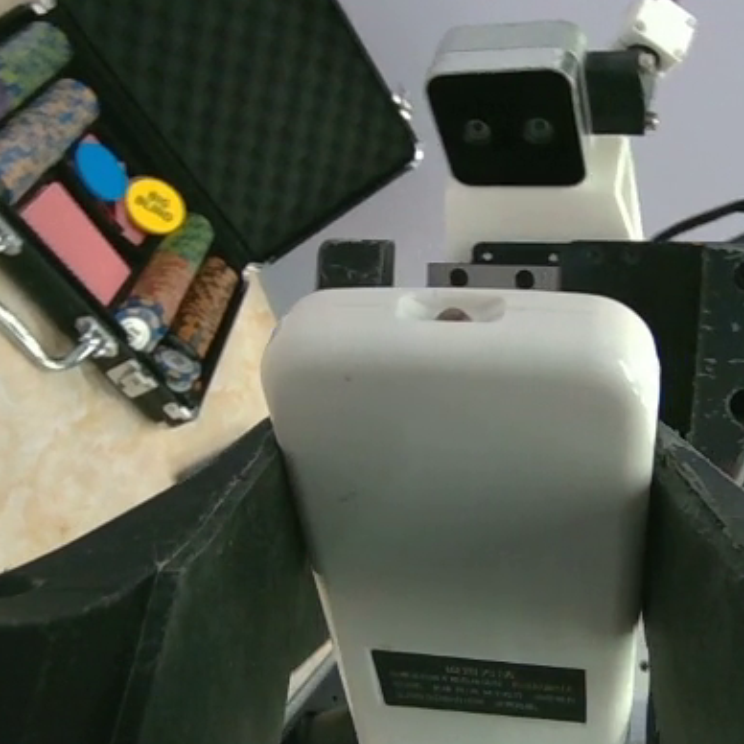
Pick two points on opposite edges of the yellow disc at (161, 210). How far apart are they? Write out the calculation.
Physical size ≈ 4.9 cm
Edge pixels: (128, 193), (182, 221)
Apparent size = √((182 - 128)² + (221 - 193)²) = 61 px
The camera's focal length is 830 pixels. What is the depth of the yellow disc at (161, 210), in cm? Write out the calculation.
Distance = focal length · physical size / apparent size = 830 · 4.9 / 61 = 66.7 cm
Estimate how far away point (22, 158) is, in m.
0.565
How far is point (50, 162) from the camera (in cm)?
60.0
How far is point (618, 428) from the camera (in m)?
0.105
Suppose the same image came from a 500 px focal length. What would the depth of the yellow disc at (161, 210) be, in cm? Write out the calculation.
Distance = focal length · physical size / apparent size = 500 · 4.9 / 61 = 40.2 cm
